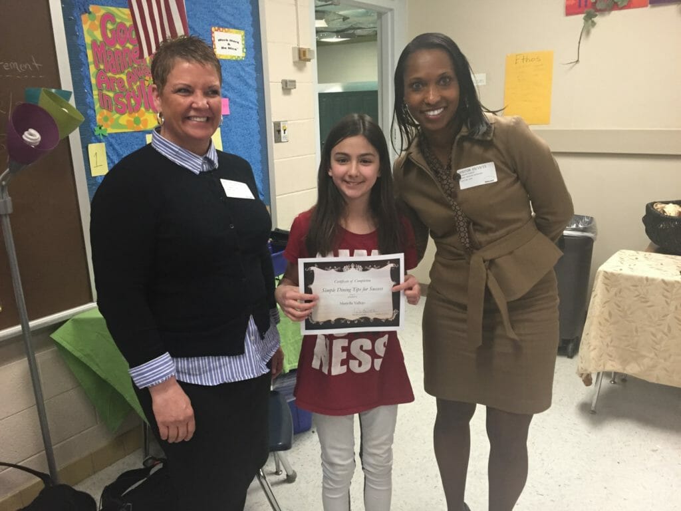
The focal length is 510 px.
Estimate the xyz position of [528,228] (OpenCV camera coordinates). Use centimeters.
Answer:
(53, -8, 144)

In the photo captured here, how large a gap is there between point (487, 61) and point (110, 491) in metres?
3.43

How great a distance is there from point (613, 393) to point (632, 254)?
752mm

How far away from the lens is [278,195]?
9.84 ft

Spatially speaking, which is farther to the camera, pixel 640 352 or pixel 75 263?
pixel 640 352

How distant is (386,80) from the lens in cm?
402

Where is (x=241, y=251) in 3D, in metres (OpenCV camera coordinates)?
(-0.24, -0.01, 1.23)

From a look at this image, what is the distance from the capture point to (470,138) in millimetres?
1375

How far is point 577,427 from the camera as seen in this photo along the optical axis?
95.9 inches

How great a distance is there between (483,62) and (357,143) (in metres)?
2.78

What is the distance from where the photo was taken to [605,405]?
2.62 m

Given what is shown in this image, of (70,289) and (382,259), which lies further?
(70,289)

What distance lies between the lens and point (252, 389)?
1.29m

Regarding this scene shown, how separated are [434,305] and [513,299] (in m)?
0.23

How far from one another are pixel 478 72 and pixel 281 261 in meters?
2.37

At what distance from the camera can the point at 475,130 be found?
1.36m

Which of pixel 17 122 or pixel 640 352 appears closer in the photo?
pixel 17 122

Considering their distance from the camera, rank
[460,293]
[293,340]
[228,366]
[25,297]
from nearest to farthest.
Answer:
[228,366]
[460,293]
[25,297]
[293,340]

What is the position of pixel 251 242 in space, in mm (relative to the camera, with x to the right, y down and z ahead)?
(-220, -32, 1260)

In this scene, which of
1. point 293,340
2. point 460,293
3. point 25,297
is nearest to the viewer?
point 460,293

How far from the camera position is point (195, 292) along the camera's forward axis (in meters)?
1.15

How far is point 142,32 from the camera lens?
2.13 m

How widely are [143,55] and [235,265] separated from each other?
1.39 m
